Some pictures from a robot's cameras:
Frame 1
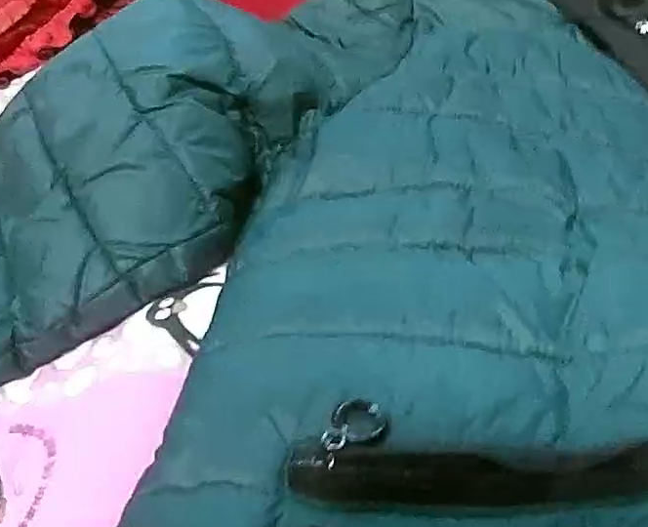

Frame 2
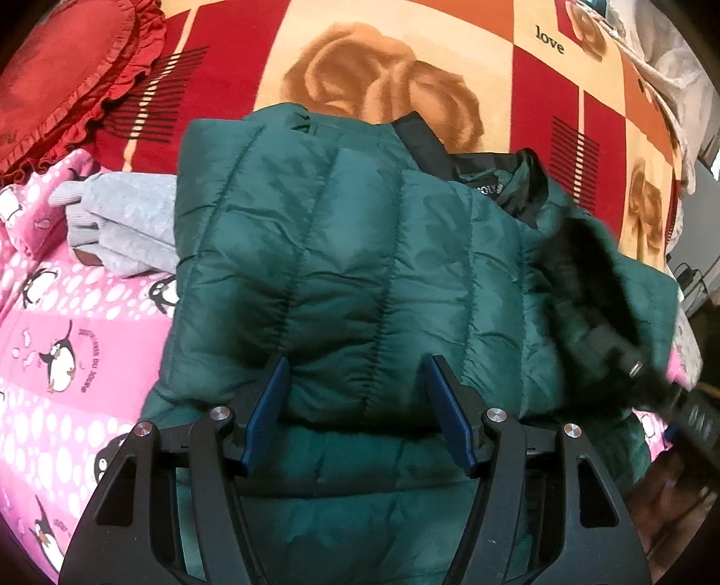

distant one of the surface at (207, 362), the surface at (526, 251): the surface at (526, 251)
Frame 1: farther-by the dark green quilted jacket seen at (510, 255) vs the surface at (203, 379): 3.2 cm
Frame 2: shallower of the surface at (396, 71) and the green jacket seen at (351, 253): the green jacket seen at (351, 253)
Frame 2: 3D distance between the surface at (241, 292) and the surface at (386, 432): 9.4 cm
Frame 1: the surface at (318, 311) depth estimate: 18.9 cm
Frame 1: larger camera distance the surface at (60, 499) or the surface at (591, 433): the surface at (60, 499)
